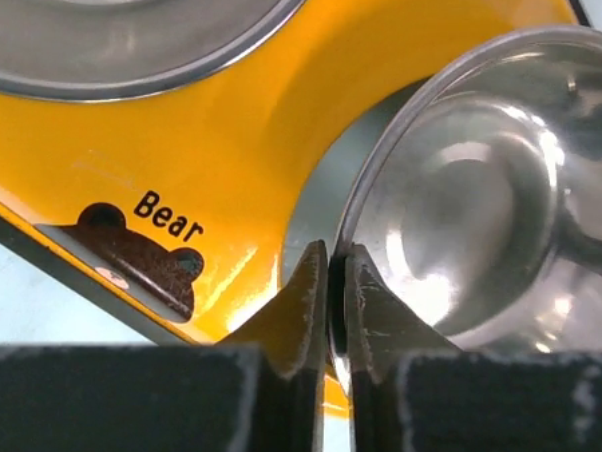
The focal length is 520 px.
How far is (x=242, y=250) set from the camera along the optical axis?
0.524ft

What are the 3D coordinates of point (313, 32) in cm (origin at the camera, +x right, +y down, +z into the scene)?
(0.3, -5.3, 13.9)

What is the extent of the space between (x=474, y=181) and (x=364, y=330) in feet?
0.375

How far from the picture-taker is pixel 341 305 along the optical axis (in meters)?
0.129

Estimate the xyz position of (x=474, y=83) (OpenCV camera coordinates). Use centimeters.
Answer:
(5.5, -4.5, 15.9)

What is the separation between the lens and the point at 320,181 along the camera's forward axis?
0.159 meters

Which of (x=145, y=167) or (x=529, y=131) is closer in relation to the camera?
(x=145, y=167)

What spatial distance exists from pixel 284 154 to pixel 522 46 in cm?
7.2

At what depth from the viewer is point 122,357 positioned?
3.5 cm

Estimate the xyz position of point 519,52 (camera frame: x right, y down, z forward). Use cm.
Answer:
(6.1, -4.8, 13.8)

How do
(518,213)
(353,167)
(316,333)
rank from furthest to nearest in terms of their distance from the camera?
(518,213), (353,167), (316,333)

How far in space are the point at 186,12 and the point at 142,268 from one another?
0.073 m

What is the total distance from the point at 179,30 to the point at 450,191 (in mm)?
104

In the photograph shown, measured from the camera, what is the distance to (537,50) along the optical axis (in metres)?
0.138

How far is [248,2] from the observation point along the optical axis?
139 mm

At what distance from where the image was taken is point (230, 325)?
0.559 ft

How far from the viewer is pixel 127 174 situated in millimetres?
141

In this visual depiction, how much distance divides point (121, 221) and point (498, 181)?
0.128 meters

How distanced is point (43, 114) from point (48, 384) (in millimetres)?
112

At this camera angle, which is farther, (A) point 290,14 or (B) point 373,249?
(B) point 373,249

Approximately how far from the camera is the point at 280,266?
0.166m

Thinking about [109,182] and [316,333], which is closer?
[316,333]

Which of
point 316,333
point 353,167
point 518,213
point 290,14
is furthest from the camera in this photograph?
point 518,213
